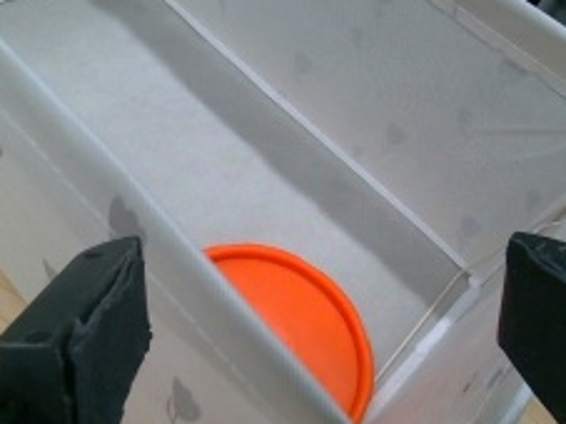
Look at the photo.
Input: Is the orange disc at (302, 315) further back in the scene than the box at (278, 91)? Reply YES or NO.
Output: NO
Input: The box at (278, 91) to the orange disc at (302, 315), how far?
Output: 8.6 inches
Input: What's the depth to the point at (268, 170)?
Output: 17.5 inches
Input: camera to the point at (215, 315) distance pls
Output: 6.2 inches
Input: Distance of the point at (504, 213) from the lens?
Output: 15.6 inches
